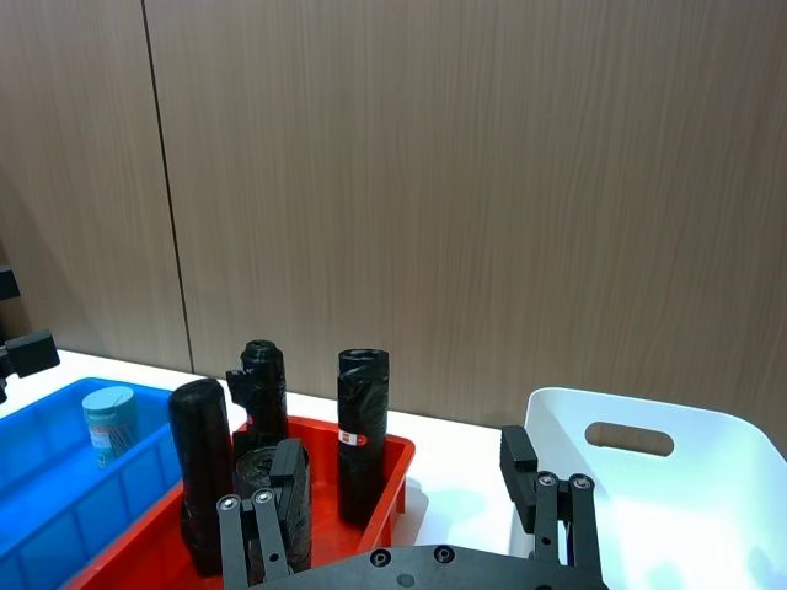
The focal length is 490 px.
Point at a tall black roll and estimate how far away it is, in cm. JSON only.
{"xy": [362, 384], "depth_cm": 41.5}
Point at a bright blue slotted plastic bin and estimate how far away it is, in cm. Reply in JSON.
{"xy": [67, 507], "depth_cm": 37.9}
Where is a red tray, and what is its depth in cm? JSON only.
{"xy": [149, 558], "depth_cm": 36.4}
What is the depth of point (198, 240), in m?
0.670
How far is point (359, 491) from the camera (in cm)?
43.6
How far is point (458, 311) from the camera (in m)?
0.585
